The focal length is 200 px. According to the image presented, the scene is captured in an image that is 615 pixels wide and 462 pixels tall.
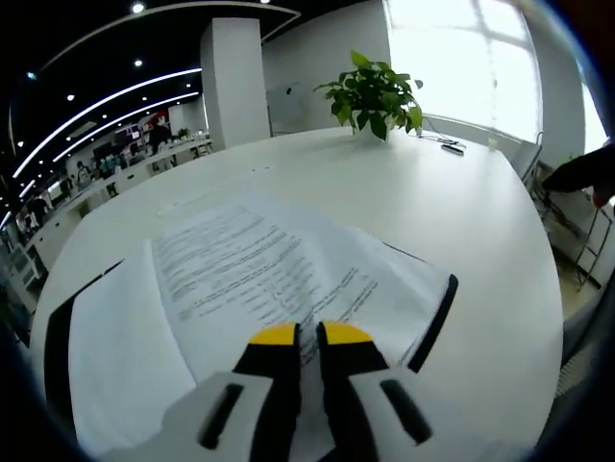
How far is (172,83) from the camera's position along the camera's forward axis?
139.93 inches

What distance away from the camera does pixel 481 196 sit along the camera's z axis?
0.282 metres

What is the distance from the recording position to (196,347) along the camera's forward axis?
0.103m

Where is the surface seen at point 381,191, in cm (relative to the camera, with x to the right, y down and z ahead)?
(11.6, -6.4, 30.7)

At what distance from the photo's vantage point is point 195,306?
133 mm

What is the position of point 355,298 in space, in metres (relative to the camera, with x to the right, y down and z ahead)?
(0.031, 0.046, 0.130)

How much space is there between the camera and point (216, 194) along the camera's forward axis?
0.351 meters

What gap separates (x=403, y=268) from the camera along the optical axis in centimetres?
14.8

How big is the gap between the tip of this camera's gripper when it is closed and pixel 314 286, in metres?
0.035

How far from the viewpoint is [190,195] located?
0.373 m

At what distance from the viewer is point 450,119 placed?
147.4 centimetres

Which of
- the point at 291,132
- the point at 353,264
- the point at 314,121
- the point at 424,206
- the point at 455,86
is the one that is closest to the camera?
the point at 353,264

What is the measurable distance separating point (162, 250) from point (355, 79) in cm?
77.3

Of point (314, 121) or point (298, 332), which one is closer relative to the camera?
point (298, 332)

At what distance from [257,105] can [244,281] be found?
295.3 cm

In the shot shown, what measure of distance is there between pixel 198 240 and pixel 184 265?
4.4cm

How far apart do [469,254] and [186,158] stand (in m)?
4.980

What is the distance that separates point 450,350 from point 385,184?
290 millimetres

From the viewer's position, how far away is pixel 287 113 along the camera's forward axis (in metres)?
2.929

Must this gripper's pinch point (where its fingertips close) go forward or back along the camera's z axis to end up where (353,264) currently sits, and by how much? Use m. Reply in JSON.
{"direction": "forward", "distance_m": 0.044}

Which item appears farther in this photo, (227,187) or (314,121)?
(314,121)

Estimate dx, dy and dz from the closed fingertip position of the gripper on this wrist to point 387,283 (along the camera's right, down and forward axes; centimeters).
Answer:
(5.3, -2.0, 2.1)

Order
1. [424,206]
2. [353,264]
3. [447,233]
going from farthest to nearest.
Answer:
[424,206], [447,233], [353,264]

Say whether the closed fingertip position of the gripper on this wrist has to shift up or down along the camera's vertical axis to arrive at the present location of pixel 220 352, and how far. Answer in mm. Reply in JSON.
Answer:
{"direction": "down", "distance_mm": 18}

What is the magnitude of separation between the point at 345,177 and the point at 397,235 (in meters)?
0.194

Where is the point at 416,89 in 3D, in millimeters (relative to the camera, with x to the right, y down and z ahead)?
(1168, -1541, 1584)

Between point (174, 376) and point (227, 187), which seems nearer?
point (174, 376)
